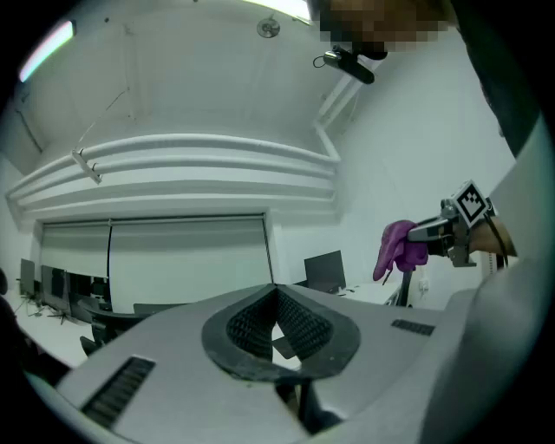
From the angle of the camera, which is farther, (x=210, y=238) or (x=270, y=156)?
(x=270, y=156)

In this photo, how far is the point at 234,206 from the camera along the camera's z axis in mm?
1231

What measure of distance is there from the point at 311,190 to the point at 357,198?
0.61 meters

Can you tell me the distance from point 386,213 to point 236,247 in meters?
1.68

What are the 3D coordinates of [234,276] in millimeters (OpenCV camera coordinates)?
(-411, 546, 1199)

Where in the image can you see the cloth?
(397,251)

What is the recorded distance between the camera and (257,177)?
1.31 meters

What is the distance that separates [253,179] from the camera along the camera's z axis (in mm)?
1285

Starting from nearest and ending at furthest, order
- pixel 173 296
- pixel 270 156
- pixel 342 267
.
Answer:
pixel 173 296 < pixel 342 267 < pixel 270 156

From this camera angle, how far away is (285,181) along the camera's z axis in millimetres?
1433

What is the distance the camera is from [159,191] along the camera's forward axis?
0.99m

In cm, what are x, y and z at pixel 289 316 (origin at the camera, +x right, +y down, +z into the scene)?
(1.0, 7.1, 8.5)

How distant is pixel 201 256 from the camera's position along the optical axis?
1147 millimetres

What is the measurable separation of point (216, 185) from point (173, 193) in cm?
43.3

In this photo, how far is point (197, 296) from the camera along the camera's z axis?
1004 millimetres

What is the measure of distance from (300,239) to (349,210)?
0.83 meters

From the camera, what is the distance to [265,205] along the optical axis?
136.1 centimetres

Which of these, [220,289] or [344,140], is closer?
[220,289]
